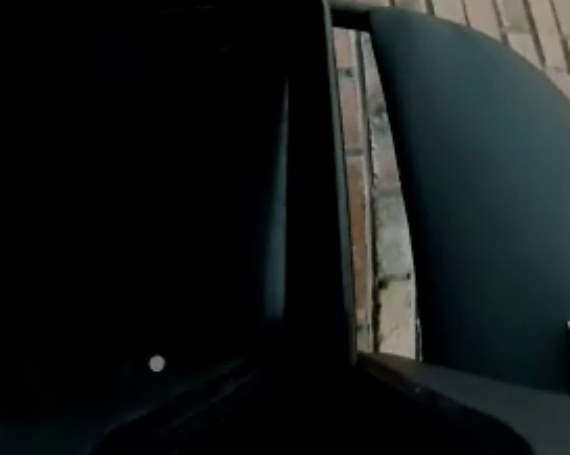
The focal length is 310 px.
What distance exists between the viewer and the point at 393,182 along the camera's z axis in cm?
39.9

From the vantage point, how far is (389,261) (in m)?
0.402

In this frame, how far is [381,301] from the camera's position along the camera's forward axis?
40.5 cm

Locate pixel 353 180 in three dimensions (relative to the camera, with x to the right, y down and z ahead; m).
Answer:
(0.091, -0.062, 0.406)

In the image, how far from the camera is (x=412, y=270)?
397 millimetres

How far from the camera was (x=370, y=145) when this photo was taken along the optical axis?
401mm

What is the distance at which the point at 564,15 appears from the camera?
1.123 ft

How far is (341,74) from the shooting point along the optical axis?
15.95 inches

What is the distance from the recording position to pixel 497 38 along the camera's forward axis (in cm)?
36.5

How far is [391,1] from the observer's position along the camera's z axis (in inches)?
15.30
